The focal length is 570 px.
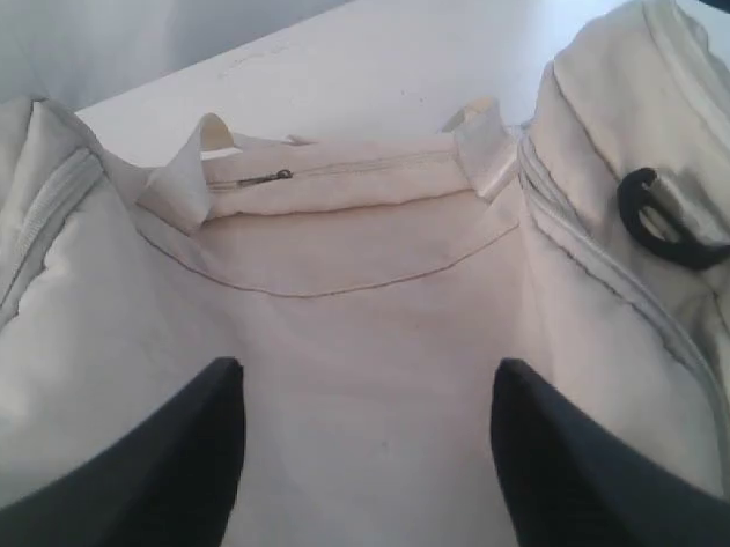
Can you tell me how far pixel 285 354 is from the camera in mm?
303

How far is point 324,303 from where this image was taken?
1.069 ft

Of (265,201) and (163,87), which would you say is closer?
(265,201)

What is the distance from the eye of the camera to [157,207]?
34.0cm

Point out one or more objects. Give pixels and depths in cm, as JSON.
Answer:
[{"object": "small pocket zip", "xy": [340, 169], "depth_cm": 39.7}]

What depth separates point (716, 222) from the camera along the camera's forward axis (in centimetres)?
25.1

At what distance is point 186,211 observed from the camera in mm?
349

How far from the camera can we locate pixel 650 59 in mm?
267

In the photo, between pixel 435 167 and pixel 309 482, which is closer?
pixel 309 482

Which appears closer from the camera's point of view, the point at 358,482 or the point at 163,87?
the point at 358,482

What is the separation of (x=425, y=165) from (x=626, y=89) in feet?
0.467

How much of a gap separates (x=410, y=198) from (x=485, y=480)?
19.0cm

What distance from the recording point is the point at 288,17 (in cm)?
67.2

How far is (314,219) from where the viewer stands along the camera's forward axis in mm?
377

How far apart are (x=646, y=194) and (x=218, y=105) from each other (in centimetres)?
42.8

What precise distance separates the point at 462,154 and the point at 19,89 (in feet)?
1.572

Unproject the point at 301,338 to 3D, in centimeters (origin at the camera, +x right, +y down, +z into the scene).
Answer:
(-3.4, 3.5, 30.9)

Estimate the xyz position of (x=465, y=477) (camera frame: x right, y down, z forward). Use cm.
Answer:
(4.4, 8.8, 25.3)
